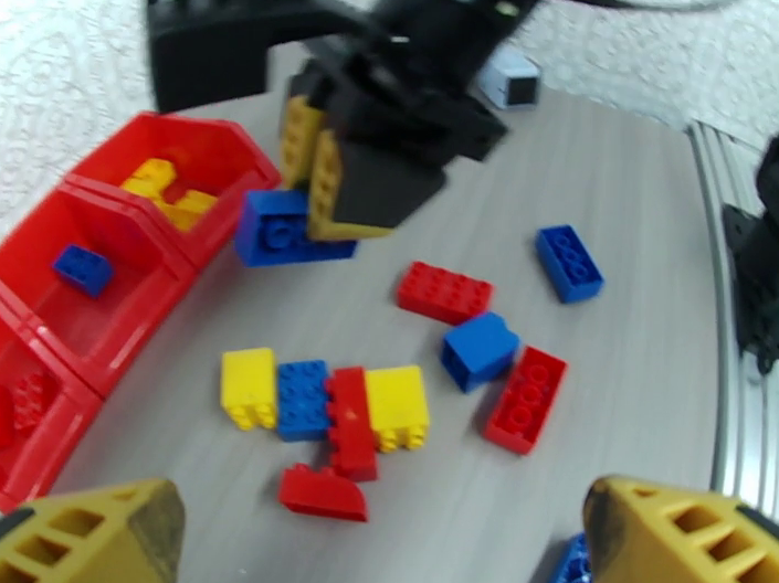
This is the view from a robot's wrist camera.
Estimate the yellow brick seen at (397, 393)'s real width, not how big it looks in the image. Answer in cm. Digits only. 3.3
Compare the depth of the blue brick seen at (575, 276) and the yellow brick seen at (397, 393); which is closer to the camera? yellow brick
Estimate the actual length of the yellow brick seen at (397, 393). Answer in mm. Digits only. 48
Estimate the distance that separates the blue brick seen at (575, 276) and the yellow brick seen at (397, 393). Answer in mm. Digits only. 166
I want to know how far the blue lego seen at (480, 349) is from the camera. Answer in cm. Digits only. 27.8
